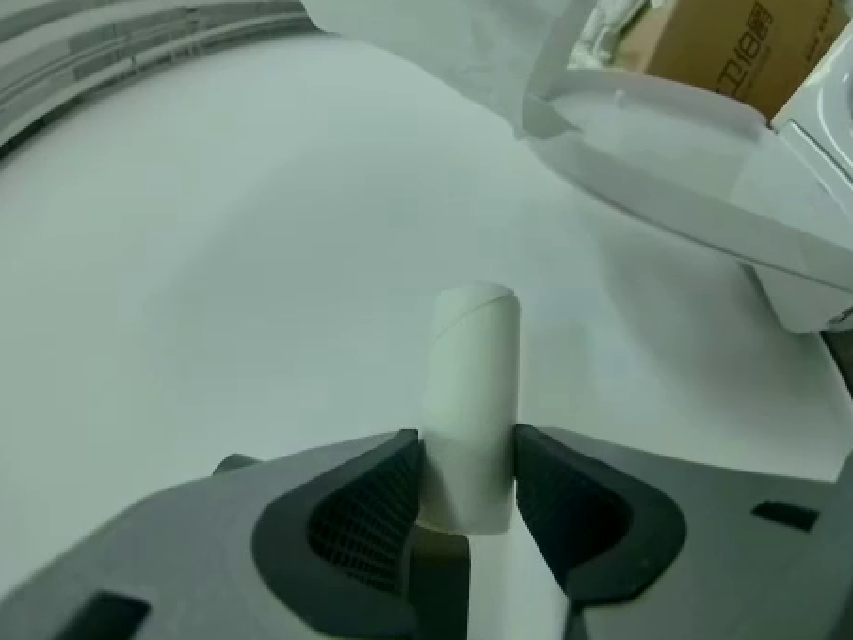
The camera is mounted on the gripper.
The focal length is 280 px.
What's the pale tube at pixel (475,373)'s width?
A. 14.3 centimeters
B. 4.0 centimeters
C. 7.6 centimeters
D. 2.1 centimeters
B
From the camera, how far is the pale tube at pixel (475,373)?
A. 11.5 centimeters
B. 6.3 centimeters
A
